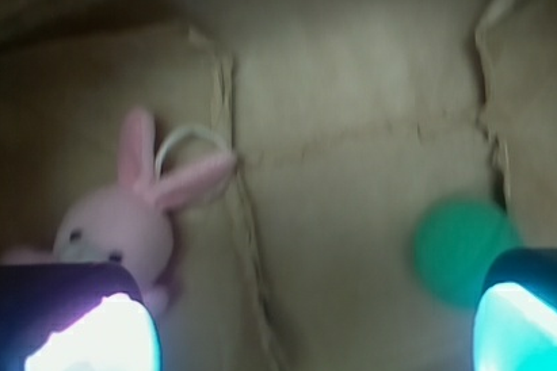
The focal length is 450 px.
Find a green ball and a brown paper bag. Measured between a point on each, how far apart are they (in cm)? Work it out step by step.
Green ball: at (461, 247), depth ≈ 14.9 cm
Brown paper bag: at (350, 75), depth ≈ 17.7 cm
Offset in the image plane ≈ 7.0 cm
Depth offset = 17.7 - 14.9 = 2.8 cm
Distance = √(offset in the image plane² + depth offset²) = √(7.0² + 2.8²) = 7.5 cm
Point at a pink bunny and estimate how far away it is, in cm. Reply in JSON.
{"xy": [130, 217], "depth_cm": 14.7}
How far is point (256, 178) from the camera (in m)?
0.175
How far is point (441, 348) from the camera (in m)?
0.177
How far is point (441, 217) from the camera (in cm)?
15.9
